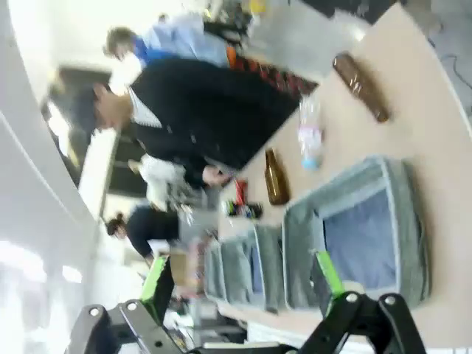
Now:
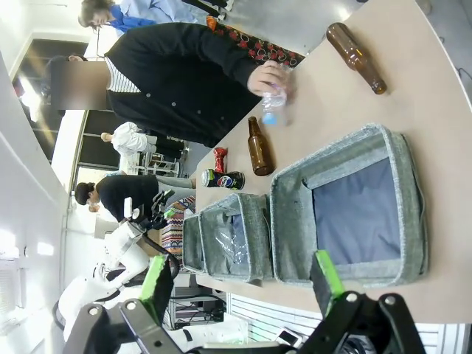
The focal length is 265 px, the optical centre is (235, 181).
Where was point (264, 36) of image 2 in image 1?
[284, 64]
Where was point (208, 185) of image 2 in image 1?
[228, 216]
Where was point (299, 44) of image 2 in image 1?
[318, 73]
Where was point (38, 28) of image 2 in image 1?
[65, 59]
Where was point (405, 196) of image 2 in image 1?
[402, 223]
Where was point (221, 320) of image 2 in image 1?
hidden
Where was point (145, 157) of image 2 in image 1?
[173, 187]
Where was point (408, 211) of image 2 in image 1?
[406, 237]
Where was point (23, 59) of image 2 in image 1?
[52, 86]
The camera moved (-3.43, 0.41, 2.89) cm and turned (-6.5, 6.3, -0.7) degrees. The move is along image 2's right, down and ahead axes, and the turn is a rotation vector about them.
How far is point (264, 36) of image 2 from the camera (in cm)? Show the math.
Match in image 1: (284, 64)
Lens distortion: too large to triangulate
Estimated depth: about 241.6 cm
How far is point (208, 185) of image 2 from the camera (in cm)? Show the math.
Match in image 1: (228, 216)
Lens distortion: small
Without the rotation = (228, 216) rotated by (6.5, -6.3, 0.7) degrees = (199, 186)
Disparity in x = 199 - 208 = -9 px, too small to triangulate
Estimated depth: about 86.5 cm
